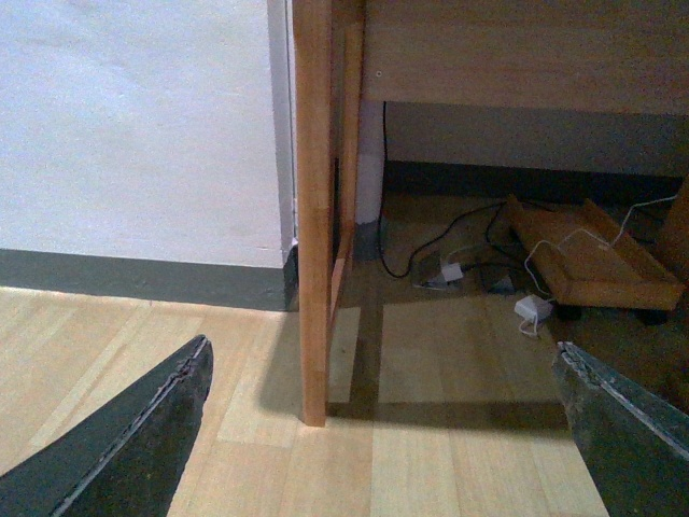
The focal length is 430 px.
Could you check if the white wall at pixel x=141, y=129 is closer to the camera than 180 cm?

Yep.

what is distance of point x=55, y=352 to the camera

82.3 cm.

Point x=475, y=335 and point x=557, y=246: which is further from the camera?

Point x=557, y=246.

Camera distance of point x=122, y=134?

80.6 cm.

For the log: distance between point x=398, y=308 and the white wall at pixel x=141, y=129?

62.2 cm.

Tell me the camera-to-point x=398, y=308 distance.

93.7 cm.

